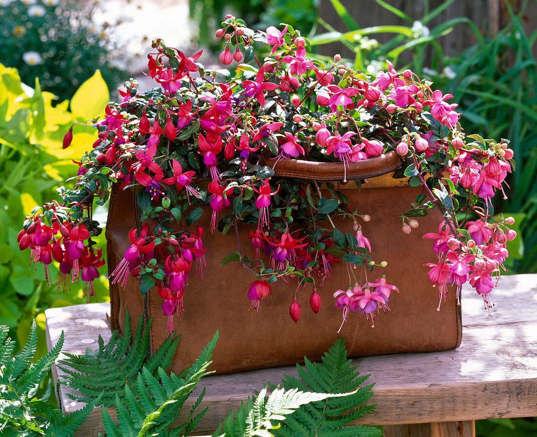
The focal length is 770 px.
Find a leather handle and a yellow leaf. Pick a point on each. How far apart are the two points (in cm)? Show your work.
Leather handle: pixel (336, 167), depth ≈ 81.1 cm
Yellow leaf: pixel (90, 98), depth ≈ 134.6 cm
Gap across the image ≈ 41.3 cm
Depth gap = 134.6 − 81.1 = 53.5 cm
Straight-line distance = √(gap across the image² + depth gap²) = √(41.3² + 53.5²) = 67.6 cm
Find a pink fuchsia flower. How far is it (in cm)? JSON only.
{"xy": [133, 254], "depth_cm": 78.0}
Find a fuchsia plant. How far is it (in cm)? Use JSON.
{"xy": [237, 182], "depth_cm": 81.0}
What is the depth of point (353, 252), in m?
0.84
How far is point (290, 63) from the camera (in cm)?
85.2
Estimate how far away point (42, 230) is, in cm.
82.5
